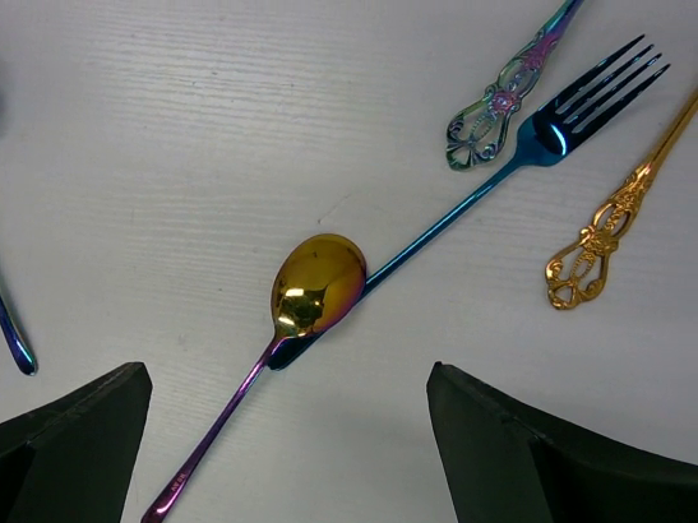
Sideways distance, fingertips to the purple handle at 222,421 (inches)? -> 1.3 in left
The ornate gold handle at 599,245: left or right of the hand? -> Right
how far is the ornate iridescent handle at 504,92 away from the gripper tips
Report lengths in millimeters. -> 163 mm
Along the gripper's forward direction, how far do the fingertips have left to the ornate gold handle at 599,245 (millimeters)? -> 84 mm
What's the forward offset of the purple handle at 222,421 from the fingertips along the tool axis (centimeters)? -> 4.8 cm
